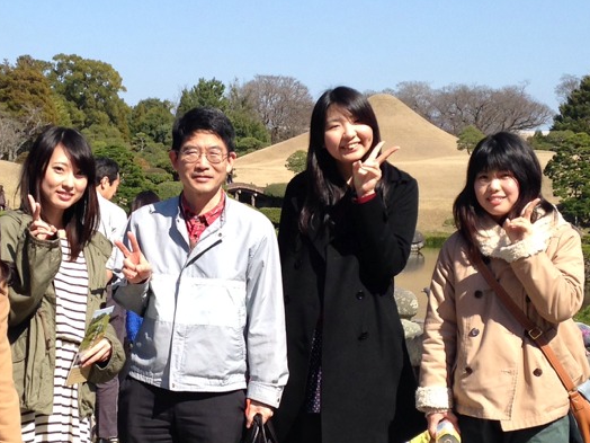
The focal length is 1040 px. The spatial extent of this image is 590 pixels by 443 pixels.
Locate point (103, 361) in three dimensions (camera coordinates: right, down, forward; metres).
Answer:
(-0.56, 0.41, 3.02)

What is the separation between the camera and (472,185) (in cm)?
305

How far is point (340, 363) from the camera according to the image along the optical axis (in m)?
3.07

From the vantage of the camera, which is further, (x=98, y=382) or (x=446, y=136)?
(x=446, y=136)

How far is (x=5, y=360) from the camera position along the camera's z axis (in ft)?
8.46

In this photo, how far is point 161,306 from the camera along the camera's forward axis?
297cm

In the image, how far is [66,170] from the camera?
2.93m

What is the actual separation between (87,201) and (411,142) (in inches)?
2348

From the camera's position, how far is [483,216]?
3022mm

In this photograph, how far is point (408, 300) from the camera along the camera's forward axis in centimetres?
1104

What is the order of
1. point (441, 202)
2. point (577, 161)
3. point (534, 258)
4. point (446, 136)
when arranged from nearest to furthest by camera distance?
point (534, 258)
point (577, 161)
point (441, 202)
point (446, 136)

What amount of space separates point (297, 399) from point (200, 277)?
48cm

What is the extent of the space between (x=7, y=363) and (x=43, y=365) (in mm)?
284

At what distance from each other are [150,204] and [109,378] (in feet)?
1.84

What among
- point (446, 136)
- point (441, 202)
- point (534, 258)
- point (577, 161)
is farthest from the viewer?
point (446, 136)

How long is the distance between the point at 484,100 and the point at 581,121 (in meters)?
25.8

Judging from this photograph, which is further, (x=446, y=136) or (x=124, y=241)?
(x=446, y=136)

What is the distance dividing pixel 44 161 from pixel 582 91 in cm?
5598

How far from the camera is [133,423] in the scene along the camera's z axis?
2.98 m

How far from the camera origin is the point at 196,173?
2957 mm

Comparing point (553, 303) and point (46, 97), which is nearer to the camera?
point (553, 303)

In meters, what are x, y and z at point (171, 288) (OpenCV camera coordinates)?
(-0.36, 0.19, 2.97)

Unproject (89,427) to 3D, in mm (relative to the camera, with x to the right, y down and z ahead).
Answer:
(-613, 615, 3058)
